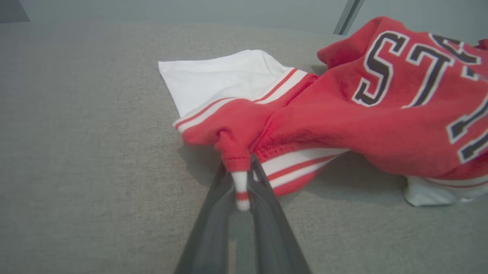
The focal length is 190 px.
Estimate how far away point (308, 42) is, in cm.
29.5
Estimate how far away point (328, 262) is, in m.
0.115
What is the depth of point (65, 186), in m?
0.112
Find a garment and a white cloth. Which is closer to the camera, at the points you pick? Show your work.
Garment: at (402, 126), depth ~ 9.3 cm
White cloth: at (236, 75), depth ~ 18.9 cm
Depths: 9.3 < 18.9
Closer: garment
